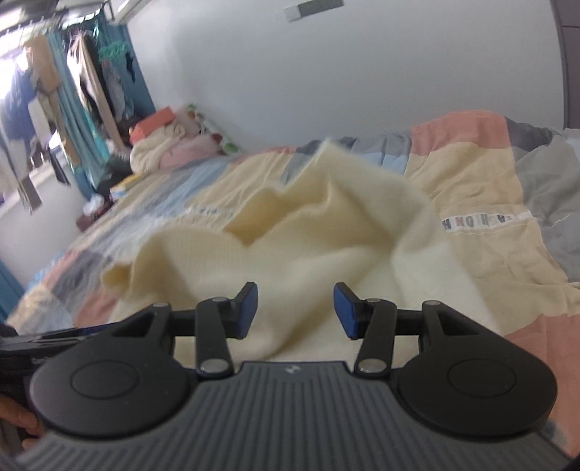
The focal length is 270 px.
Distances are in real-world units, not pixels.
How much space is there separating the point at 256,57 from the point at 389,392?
1.849 metres

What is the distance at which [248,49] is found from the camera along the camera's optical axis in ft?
4.855

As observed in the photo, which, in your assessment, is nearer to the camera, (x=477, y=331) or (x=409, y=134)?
(x=477, y=331)

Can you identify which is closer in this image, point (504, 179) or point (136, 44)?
point (504, 179)

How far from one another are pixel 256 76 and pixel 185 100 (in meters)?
0.708

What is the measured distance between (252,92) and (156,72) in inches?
38.67

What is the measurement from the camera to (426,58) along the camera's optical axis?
1134 mm

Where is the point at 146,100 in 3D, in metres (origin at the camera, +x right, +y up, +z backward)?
(-1.304, 1.083, -1.945)

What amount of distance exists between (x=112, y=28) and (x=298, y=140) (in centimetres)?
197.2

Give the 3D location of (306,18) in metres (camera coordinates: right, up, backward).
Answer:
(0.067, 1.184, -1.237)

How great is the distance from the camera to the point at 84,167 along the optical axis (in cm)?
128.1

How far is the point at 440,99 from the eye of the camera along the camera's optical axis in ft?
4.061

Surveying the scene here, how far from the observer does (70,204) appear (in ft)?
5.876

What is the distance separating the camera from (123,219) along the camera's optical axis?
765 mm

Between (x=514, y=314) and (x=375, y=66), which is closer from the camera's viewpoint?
(x=514, y=314)

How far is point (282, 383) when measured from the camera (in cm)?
5.1

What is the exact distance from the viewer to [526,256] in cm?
22.6
